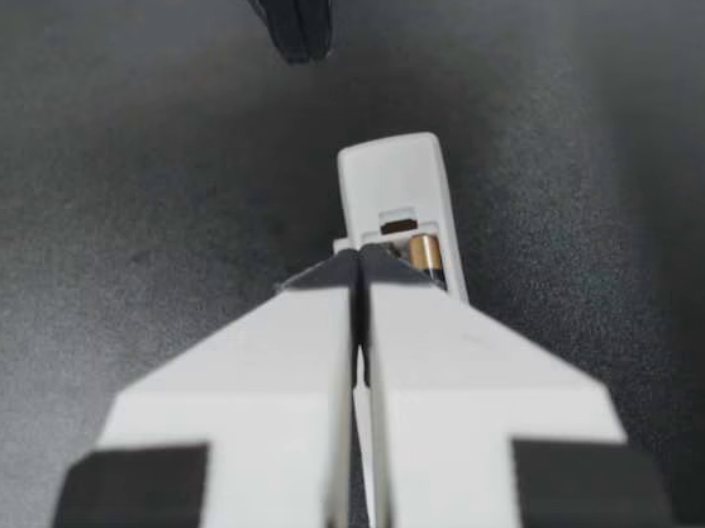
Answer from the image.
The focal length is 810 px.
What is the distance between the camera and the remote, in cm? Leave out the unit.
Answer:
34.6
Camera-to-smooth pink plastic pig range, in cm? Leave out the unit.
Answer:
not visible
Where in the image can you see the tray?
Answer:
no tray in this image
